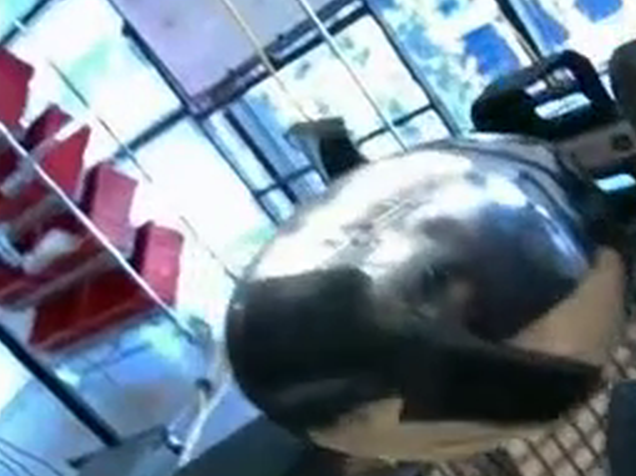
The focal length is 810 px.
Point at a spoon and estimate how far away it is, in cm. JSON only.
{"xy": [425, 307], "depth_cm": 8.8}
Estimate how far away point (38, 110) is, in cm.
324.2
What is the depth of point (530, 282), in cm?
9.2
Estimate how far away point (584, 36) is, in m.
2.947
